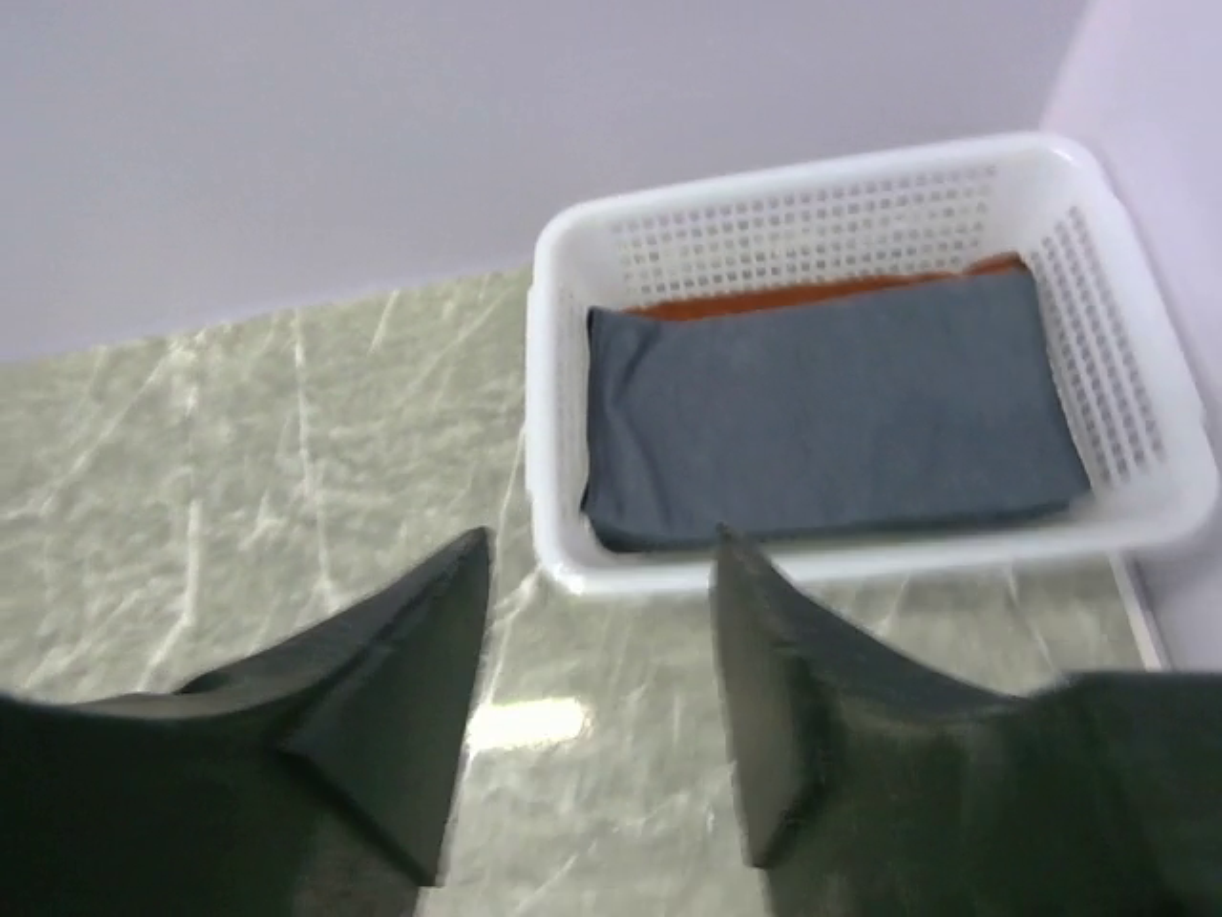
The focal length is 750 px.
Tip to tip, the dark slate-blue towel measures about 0.285 metres.
